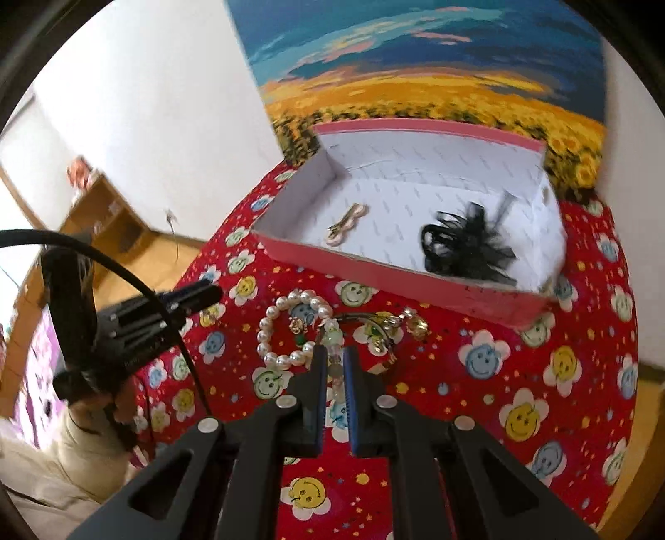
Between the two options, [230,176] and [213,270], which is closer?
[213,270]

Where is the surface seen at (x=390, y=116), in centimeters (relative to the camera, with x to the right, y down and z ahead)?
(7.4, -22.3, 27.2)

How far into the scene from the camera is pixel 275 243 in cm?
24.2

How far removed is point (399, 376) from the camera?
0.179 m

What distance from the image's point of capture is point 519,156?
0.584ft

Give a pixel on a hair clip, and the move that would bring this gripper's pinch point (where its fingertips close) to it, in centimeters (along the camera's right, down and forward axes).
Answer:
(347,224), offset (1.4, -10.5, 14.3)

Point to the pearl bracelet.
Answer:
(287, 328)

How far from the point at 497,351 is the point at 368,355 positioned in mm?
103

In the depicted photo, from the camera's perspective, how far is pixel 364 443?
0.064m

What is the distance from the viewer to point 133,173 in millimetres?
977

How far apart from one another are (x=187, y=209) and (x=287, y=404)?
1.225 m

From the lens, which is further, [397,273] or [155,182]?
[155,182]

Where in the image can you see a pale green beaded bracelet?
(333, 339)

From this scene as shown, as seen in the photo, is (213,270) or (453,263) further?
(213,270)

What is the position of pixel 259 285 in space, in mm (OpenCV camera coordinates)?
(-82, -3, 276)

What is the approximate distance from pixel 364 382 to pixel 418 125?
10.09 inches

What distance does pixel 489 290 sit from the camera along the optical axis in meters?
0.142

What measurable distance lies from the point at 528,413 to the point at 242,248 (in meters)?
0.358

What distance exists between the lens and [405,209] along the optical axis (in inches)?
10.52

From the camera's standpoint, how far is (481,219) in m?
0.176
